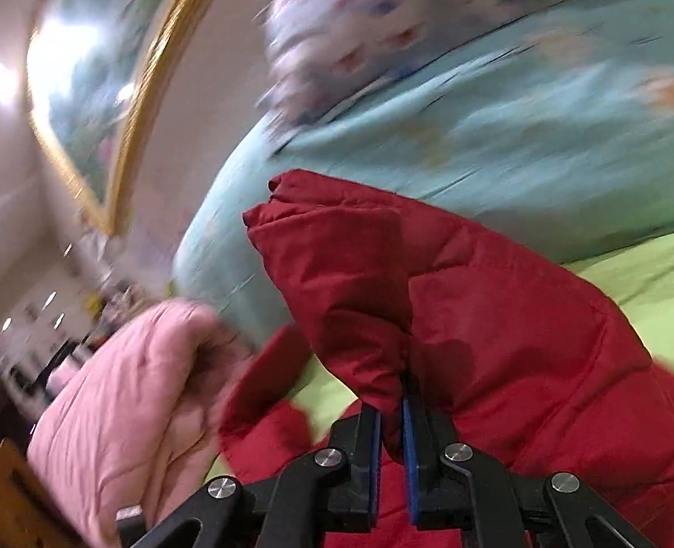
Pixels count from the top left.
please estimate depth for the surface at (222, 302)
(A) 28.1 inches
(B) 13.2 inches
A

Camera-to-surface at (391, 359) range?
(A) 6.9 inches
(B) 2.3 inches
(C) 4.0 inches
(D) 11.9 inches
C

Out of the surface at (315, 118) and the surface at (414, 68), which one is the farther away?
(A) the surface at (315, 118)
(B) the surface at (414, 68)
A

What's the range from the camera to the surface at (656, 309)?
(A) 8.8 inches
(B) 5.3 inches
A

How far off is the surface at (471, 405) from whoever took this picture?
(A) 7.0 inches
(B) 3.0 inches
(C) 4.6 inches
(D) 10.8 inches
C

